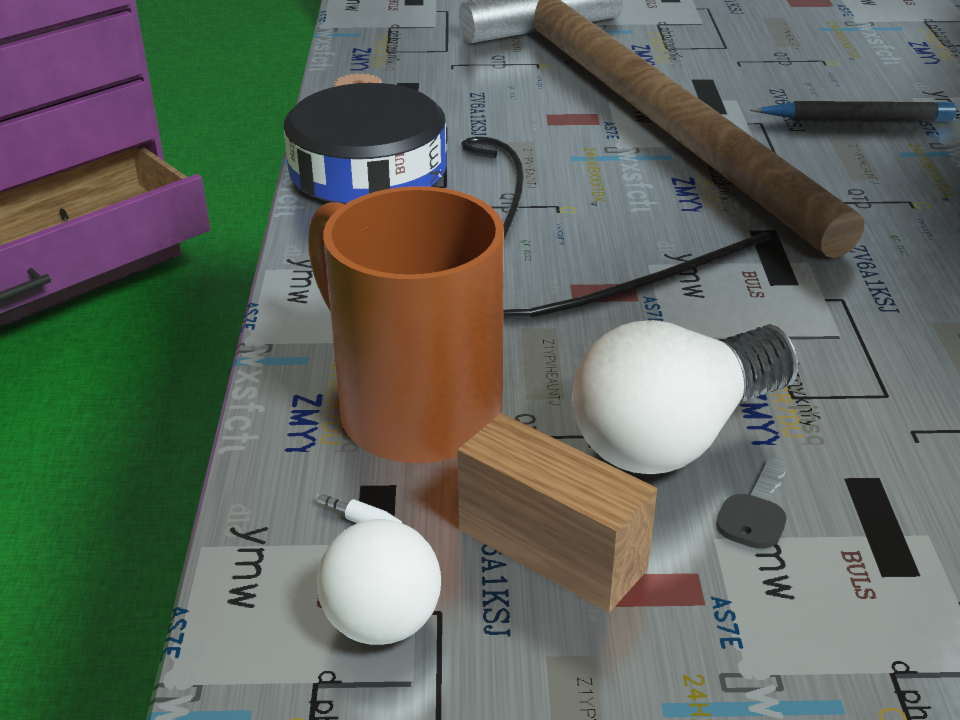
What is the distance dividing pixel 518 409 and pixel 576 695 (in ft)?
0.466

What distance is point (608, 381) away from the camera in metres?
0.427

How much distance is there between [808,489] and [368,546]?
0.176 meters

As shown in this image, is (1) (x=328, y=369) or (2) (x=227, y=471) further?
(1) (x=328, y=369)

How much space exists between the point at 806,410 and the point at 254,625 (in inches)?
9.26

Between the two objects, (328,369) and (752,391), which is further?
(328,369)

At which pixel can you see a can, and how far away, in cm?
(364,141), 60.4 cm

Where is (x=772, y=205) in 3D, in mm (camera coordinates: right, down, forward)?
(145, -77, 597)

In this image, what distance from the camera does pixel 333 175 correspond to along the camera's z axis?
607mm

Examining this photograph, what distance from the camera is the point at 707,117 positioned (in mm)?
647

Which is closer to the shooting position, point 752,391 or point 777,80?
point 752,391

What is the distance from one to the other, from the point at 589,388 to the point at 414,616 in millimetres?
109

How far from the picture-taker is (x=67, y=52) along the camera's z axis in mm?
1509

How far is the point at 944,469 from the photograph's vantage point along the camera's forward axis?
18.04 inches

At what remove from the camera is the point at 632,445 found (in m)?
0.427

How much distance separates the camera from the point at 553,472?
401mm

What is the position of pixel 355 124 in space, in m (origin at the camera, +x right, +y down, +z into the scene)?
(-0.064, -0.121, 0.620)

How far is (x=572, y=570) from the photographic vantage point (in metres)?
0.403
